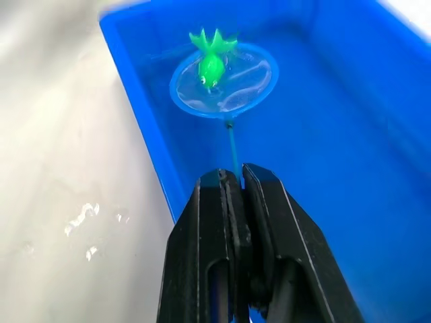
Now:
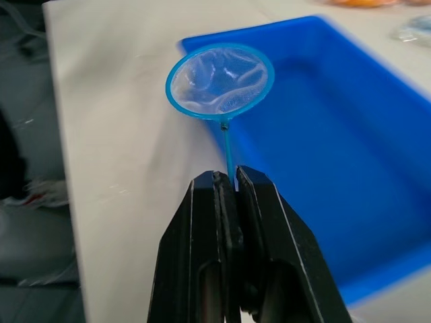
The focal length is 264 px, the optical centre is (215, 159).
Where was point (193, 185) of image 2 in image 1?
on the gripper
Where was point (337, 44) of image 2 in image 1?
out of view
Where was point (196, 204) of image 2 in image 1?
on the gripper
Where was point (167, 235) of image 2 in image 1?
on the gripper
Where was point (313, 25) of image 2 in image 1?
out of view
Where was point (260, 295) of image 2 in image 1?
on the gripper
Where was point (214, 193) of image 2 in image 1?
on the gripper
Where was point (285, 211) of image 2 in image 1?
on the gripper
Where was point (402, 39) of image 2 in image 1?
out of view
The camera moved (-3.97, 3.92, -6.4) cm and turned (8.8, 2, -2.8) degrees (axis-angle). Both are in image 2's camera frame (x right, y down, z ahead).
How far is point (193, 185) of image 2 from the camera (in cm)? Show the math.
In image 1: it moves with the camera, so can't triangulate
Estimated depth ≈ 7.6 cm
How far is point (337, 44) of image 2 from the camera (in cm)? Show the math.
In image 1: out of view, so can't triangulate
Estimated depth ≈ 33.8 cm
